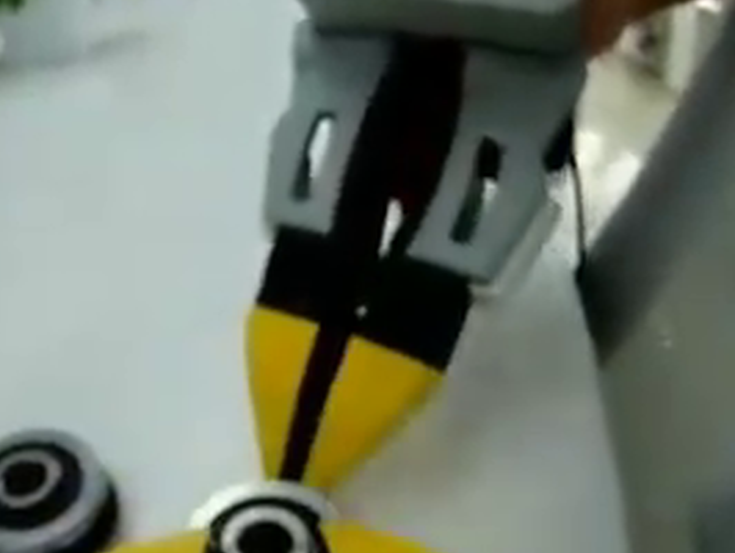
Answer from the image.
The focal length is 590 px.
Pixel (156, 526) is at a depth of 14.4 centimetres.
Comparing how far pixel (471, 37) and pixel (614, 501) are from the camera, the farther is pixel (614, 501).
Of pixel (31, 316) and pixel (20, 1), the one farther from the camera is pixel (20, 1).
